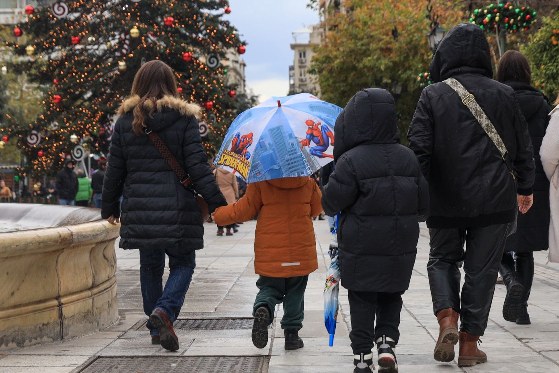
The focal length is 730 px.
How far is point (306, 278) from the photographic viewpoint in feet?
16.8

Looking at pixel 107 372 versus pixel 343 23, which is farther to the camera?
pixel 343 23

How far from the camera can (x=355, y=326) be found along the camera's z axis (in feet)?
13.8

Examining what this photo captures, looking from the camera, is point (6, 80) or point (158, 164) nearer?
point (158, 164)

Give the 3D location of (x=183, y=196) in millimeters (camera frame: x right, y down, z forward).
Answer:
(-649, 71, 4949)

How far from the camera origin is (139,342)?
529 cm

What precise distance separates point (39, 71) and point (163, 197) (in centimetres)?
1892

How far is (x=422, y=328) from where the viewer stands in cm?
556

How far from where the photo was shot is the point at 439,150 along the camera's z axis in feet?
14.9

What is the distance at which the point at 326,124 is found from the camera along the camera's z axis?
5031mm

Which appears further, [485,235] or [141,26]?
[141,26]

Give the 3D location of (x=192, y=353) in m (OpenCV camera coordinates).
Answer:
(-0.59, 1.12, 4.89)

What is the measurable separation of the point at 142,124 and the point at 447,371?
8.23ft

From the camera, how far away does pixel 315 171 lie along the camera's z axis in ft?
15.9

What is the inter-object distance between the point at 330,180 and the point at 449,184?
32.2 inches

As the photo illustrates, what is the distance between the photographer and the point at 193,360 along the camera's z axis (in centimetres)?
471

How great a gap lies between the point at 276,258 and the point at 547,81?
1037cm

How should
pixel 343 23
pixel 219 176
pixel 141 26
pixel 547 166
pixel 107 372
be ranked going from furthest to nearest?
pixel 343 23 > pixel 141 26 > pixel 219 176 > pixel 547 166 > pixel 107 372

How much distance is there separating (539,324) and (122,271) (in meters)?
5.88

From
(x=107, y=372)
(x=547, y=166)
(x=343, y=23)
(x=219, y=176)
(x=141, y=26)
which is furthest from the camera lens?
(x=343, y=23)

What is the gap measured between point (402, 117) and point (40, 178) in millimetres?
14446

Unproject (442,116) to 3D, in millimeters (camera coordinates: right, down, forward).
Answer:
(1009, -430, 4523)

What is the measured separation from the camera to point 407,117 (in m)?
29.7
